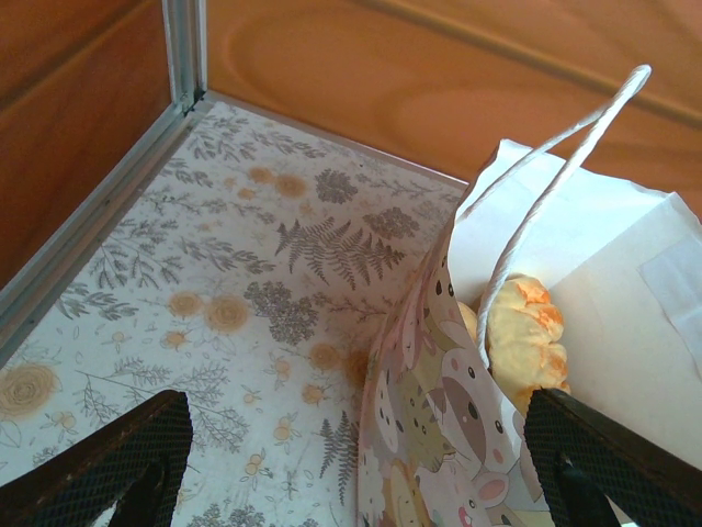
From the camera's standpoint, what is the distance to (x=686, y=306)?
9.77 inches

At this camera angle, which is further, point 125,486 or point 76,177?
point 76,177

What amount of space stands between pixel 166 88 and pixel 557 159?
55.7 centimetres

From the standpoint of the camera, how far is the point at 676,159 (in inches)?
22.42

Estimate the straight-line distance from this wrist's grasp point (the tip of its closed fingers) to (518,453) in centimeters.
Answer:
8.1

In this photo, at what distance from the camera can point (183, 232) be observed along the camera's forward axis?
466 millimetres

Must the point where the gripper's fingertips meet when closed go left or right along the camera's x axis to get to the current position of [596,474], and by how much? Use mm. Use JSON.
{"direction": "right", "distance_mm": 39}

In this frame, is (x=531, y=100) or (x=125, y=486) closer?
(x=125, y=486)

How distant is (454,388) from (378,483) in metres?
0.145

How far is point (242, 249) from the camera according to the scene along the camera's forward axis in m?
0.472

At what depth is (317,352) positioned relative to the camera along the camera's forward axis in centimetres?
42.4

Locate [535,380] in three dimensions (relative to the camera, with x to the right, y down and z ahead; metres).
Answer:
(0.123, 0.079, 0.284)

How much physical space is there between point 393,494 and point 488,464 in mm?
122

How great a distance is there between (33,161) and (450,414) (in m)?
0.440

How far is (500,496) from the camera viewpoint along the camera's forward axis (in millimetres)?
159

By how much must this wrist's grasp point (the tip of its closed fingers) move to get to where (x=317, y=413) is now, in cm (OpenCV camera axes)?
(-3.3, 10.5, 29.6)

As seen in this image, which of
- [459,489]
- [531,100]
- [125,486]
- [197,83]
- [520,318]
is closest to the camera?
[125,486]

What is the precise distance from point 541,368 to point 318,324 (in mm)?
226

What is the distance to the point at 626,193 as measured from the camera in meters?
0.250

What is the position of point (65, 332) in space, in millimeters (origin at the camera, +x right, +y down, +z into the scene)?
(-255, 62, 377)

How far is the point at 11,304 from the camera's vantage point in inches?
16.44

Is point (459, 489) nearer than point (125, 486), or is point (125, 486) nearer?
point (125, 486)

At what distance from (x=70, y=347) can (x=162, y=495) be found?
0.357 metres

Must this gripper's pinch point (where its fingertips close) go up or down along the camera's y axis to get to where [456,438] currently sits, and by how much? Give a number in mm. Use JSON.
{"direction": "down", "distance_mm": 43}

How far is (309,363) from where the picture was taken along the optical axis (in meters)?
0.416

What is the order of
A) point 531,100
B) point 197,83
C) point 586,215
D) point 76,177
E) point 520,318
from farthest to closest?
1. point 197,83
2. point 531,100
3. point 76,177
4. point 520,318
5. point 586,215

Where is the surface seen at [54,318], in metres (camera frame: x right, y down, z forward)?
(-0.268, 0.051, 0.381)
